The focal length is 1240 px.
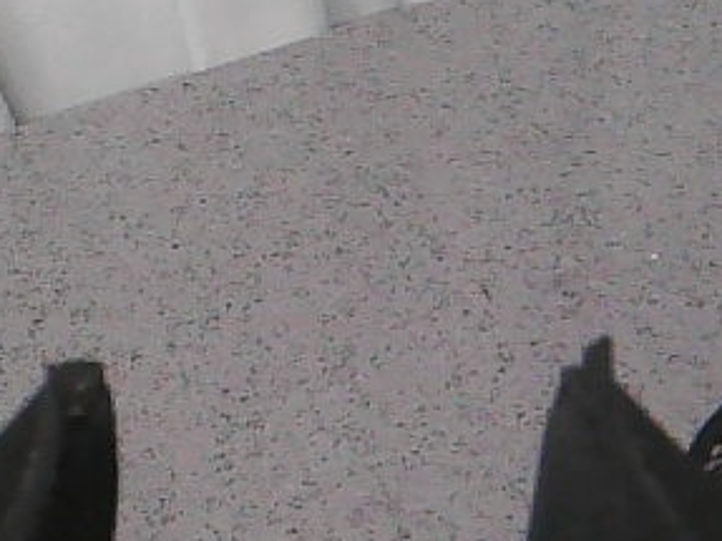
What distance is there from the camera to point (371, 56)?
0.58 meters

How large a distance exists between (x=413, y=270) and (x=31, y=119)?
0.24 m

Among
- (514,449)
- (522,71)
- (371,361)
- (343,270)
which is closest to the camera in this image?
(514,449)

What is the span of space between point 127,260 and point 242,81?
0.381 feet

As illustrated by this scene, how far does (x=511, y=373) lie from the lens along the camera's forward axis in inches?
17.54

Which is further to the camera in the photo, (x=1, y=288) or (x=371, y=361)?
(x=1, y=288)

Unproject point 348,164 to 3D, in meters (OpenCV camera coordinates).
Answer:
(-0.005, -0.045, 0.530)

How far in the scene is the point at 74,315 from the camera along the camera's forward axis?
19.32 inches

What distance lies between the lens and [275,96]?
567 mm

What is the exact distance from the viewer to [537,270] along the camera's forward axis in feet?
1.56

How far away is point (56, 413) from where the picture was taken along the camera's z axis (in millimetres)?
100

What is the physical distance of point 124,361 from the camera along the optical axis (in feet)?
1.55

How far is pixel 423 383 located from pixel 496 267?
0.06 m

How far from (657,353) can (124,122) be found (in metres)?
0.27

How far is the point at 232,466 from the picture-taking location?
1.424ft

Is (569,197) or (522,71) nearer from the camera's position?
(569,197)

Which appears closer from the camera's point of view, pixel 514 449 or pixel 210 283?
pixel 514 449

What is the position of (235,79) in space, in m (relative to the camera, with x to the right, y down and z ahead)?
(-0.060, -0.090, 0.579)

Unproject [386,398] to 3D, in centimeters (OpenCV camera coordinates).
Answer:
(0.9, 4.4, 44.5)

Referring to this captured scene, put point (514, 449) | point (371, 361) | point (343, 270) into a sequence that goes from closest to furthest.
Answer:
point (514, 449)
point (371, 361)
point (343, 270)

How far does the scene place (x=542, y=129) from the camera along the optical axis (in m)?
0.53

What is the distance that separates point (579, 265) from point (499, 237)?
3.4cm

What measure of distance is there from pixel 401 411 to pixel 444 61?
0.636 ft
